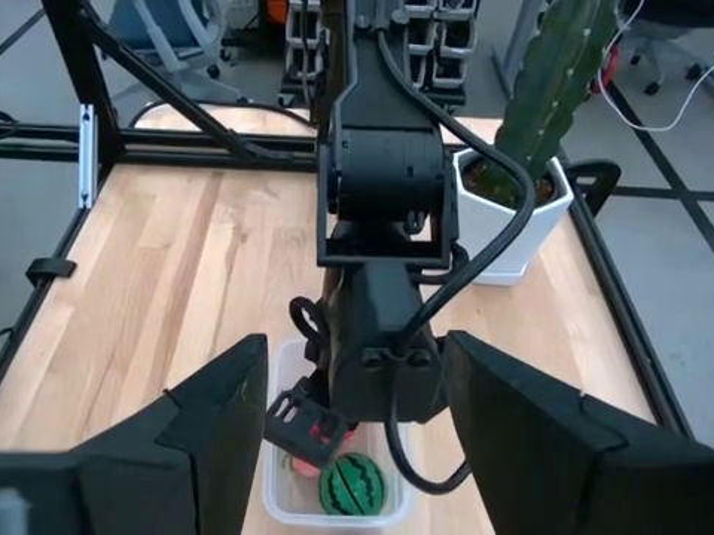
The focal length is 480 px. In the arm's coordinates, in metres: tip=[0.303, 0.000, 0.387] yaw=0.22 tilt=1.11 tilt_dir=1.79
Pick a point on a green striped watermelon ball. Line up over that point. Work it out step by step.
Green striped watermelon ball: at (351, 477)
Spot straight below the gripper: below the picture
Error right in the picture ≈ 0.026 m
Error up in the picture ≈ 0.093 m
Picture right, in the arm's axes = (cos(yaw), sin(yaw)) = (cos(0.22), sin(0.22)) = (0.976, 0.218)
Picture up, in the arm's axes = (-sin(yaw), cos(yaw)) = (-0.218, 0.976)
Move = error right · picture right + error up · picture up = 0.026 · (0.976, 0.218) + 0.093 · (-0.218, 0.976) = (0.005, 0.096) m
New position = tip + move = (0.303, 0.000) + (0.005, 0.096) = (0.308, 0.096) m
Distance to move = √(0.005² + 0.096²) = 0.096 m
Lined up before moving (within 0.02 m)? 0.096 ≥ 0.02, so no
